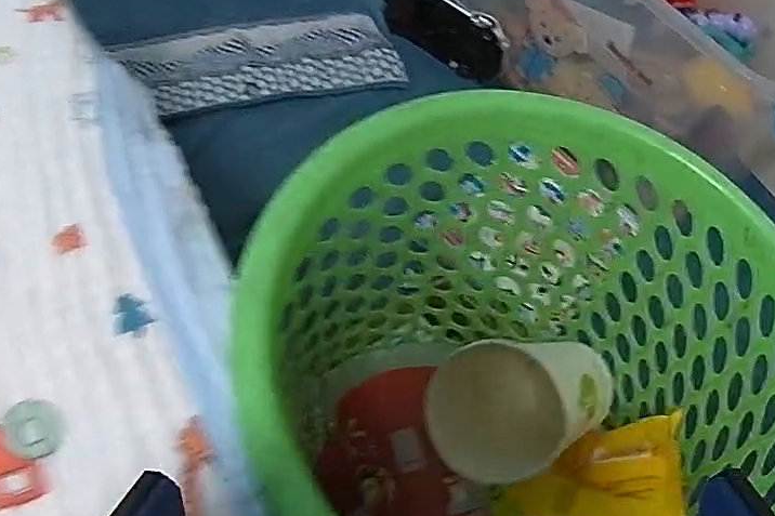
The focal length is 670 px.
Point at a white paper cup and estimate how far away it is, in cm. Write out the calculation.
Location: (507, 405)
Edge pixels: (516, 480), (519, 343)
Size in the image = √((519 - 516)² + (480 - 343)²) = 137 px
True size ≈ 6.5 cm
Distance from the camera = focal length × true size / size in the image = 670 × 6.5 / 137 = 31.8 cm
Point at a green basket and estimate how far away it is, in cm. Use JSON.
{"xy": [483, 214], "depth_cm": 35.5}
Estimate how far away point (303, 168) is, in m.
0.256
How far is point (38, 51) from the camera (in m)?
0.272
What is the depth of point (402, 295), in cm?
38.7
